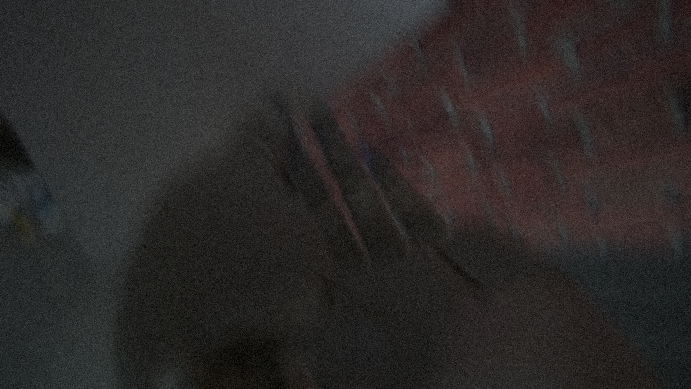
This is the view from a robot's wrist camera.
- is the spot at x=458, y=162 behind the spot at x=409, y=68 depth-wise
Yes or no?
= yes
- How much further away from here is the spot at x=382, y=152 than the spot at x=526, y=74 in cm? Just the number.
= 24.1
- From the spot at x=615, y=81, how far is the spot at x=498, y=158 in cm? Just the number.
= 19.4
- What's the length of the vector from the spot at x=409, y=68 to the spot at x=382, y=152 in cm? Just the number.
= 21.1
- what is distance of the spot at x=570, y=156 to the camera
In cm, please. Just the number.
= 46.4
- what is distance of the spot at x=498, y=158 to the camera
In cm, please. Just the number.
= 53.1
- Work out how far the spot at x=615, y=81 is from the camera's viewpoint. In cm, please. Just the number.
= 38.3
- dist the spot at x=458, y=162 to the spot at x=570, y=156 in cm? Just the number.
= 19.8
